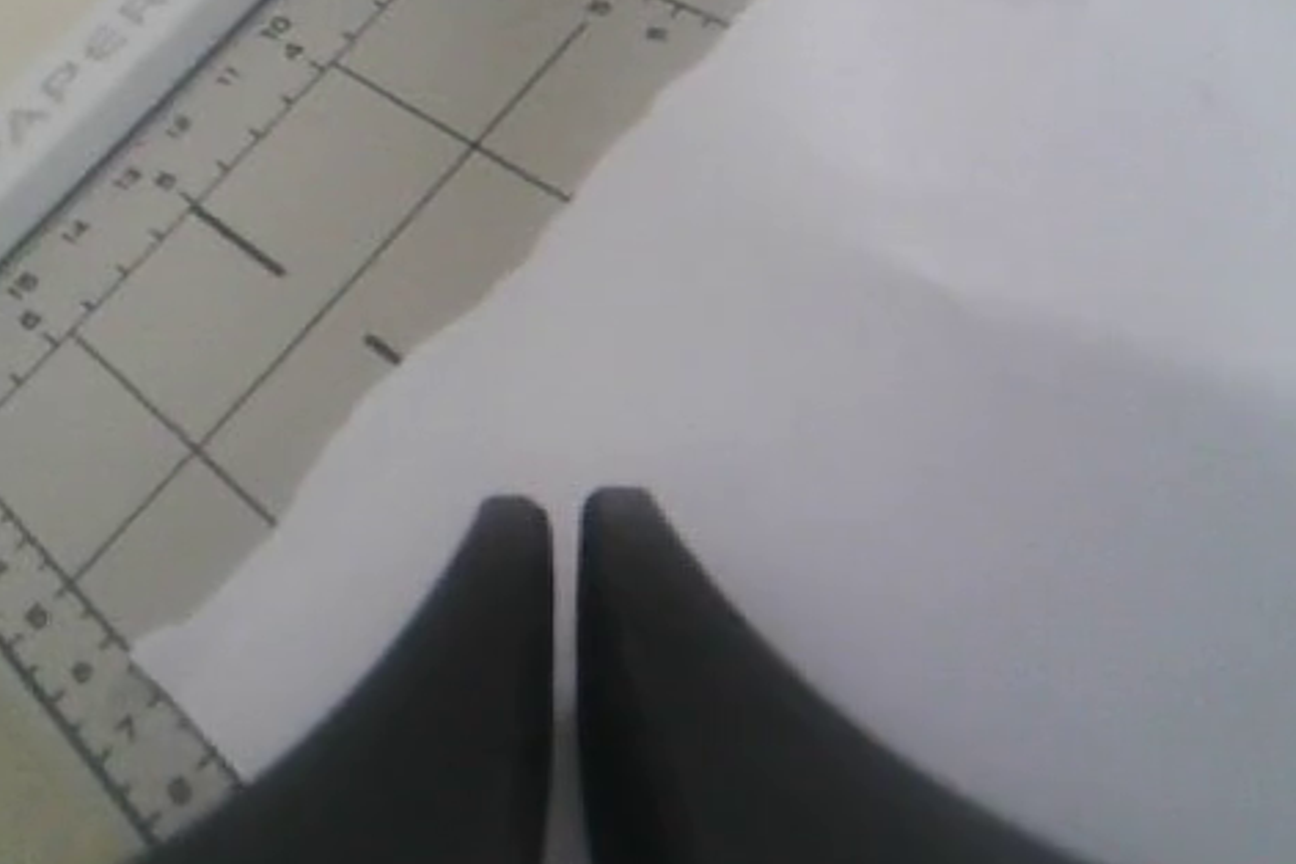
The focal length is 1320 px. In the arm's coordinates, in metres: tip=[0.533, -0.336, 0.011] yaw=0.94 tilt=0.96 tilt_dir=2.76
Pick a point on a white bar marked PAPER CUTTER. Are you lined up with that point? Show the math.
White bar marked PAPER CUTTER: pixel (130, 48)
Going straight down, the gripper lands at: (580, 635)
Error right in the picture ≈ -0.064 m
Error up in the picture ≈ 0.088 m
Picture right, in the arm's axes = (cos(yaw), sin(yaw)) = (cos(0.94), sin(0.94)) = (0.590, 0.808)
Picture up, in the arm's axes = (-sin(yaw), cos(yaw)) = (-0.808, 0.590)
Move = error right * picture right + error up * picture up = -0.064 * (0.590, 0.808) + 0.088 * (-0.808, 0.590) = (-0.109, 0.000) m
New position = tip + move = (0.533, -0.336) + (-0.109, 0.000) = (0.424, -0.336) m
Length of the move = sqrt((-0.109)^2 + 0.000^2) = 0.109 m
Lined up (within 0.02 m)? 0.109 >= 0.02, so no
